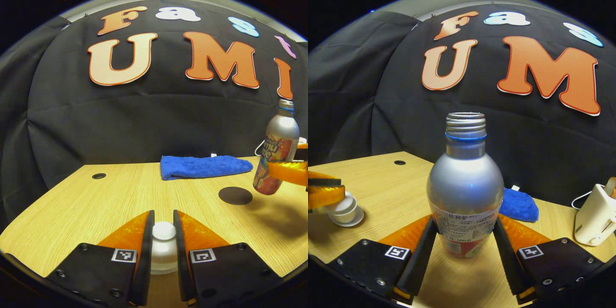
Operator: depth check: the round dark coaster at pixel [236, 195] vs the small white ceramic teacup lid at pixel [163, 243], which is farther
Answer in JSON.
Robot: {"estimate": "round dark coaster"}
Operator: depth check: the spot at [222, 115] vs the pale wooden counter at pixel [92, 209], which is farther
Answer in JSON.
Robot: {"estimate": "spot at [222, 115]"}
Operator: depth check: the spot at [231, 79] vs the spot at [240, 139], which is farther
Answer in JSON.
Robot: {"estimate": "spot at [240, 139]"}
